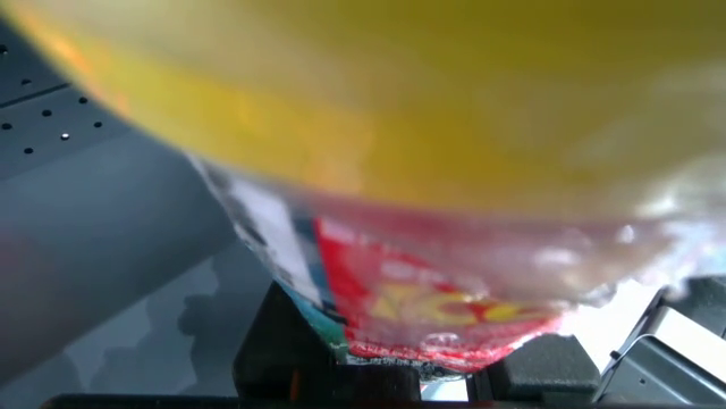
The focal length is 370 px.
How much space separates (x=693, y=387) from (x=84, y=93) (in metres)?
0.65

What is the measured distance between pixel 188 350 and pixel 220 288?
0.04 m

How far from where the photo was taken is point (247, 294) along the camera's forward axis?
22.8 centimetres

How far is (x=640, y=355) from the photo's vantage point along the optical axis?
1.408 ft

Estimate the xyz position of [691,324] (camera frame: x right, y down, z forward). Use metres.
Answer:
(0.391, 0.140, 0.438)

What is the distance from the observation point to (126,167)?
27.3 cm

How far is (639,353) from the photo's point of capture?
0.43 meters

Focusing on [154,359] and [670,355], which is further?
[670,355]

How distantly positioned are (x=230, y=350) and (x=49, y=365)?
0.285ft

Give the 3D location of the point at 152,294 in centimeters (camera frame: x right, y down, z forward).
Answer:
(-12.3, 5.1, 21.5)

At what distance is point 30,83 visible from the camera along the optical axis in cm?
25.1

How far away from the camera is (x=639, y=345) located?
0.43 meters

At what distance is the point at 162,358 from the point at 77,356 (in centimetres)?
4.1

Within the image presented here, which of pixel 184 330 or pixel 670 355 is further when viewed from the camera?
pixel 670 355

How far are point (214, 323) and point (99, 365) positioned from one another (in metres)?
0.06

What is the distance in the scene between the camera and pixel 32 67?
0.25 metres

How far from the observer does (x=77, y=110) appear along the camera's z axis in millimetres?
276

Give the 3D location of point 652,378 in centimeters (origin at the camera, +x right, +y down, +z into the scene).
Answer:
(32.8, 19.5, 41.6)

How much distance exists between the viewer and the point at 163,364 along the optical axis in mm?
196

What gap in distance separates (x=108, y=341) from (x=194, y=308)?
4.4 centimetres
